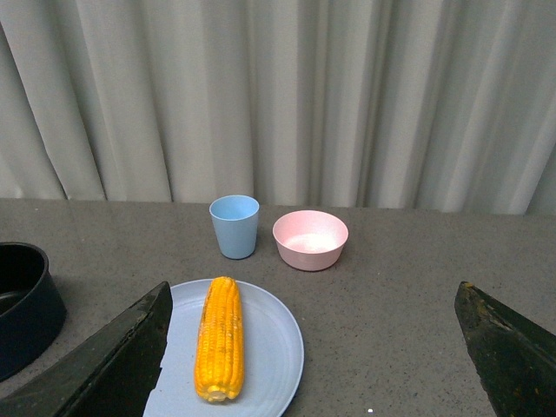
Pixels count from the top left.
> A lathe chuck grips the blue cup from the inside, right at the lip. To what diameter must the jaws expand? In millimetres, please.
77
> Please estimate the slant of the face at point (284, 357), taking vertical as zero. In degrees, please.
68
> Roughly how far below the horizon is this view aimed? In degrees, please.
30
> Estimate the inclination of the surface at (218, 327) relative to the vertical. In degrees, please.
87
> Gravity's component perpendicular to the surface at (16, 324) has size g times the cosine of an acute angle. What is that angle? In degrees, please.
88
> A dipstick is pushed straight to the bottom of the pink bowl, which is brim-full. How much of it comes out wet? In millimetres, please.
41
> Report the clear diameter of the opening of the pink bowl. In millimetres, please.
115
